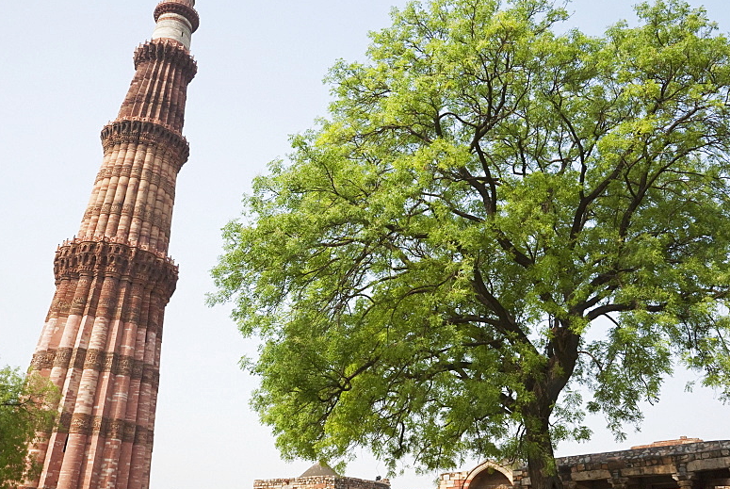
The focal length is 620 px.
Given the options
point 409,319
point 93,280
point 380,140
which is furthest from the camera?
point 93,280

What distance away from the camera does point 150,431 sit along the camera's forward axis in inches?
1297

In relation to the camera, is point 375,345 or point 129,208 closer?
point 375,345

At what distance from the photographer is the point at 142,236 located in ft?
119

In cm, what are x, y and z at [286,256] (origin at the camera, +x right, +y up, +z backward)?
(-145, -23, -1159)

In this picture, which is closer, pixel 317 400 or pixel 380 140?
pixel 317 400

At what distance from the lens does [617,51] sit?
40.8 ft

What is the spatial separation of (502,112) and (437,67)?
1808mm

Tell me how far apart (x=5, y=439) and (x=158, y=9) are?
33494 millimetres

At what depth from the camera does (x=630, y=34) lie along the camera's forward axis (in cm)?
1249

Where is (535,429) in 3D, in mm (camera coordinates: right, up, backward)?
(3176, -3438, -11446)

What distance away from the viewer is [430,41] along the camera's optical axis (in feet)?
42.1

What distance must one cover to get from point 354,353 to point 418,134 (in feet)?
16.6

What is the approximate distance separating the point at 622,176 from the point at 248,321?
8215 mm

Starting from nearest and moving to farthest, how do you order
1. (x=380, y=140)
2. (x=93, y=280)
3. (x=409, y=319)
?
(x=409, y=319) < (x=380, y=140) < (x=93, y=280)

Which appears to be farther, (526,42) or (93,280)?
(93,280)

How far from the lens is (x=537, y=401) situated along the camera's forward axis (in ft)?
40.0

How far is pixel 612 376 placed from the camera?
12647mm

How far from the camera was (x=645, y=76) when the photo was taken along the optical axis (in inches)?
466

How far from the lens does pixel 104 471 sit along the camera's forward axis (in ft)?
98.9

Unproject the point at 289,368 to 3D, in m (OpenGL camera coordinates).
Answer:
(-1.33, -2.19, -10.98)

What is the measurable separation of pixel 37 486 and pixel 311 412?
23.2 meters

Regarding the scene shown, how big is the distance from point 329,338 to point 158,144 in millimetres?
31874
